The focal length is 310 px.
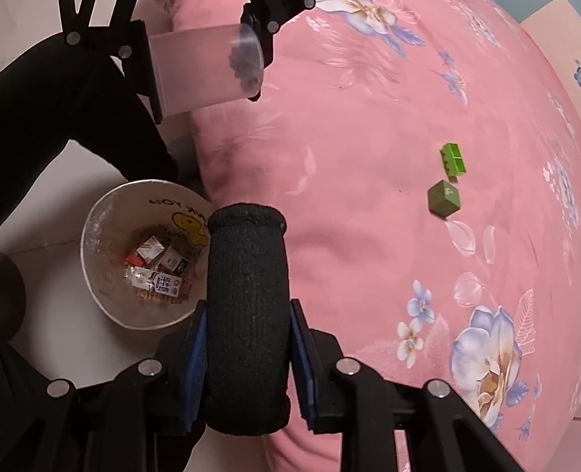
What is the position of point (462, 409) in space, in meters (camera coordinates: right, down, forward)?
(0.047, 0.044, 0.061)

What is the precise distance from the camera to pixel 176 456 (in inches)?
12.83

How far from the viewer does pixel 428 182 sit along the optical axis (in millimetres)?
342

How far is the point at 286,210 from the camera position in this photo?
0.24 metres

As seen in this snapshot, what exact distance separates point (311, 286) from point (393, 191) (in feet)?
0.47

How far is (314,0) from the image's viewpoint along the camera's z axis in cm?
13.6

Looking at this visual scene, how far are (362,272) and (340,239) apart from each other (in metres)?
0.03

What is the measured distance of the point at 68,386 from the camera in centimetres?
5.7

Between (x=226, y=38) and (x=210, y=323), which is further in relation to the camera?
(x=226, y=38)

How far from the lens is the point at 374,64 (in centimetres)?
35.4

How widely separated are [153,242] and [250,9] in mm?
618

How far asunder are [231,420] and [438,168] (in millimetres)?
378

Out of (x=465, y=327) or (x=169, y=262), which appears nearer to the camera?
(x=465, y=327)

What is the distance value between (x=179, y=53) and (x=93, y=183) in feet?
2.40

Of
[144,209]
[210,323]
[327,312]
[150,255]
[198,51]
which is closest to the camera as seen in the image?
[210,323]

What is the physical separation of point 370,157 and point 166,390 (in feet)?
0.92

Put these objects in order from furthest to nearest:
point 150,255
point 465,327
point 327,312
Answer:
point 150,255
point 465,327
point 327,312

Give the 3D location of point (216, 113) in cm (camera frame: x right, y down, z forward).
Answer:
(-6.7, -11.6, 26.7)

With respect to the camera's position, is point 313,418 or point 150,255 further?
point 150,255

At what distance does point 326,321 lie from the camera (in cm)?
23.4

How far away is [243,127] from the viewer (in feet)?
0.84

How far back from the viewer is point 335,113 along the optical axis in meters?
0.28

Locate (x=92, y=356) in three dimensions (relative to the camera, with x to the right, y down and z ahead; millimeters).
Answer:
(-477, 304, 593)
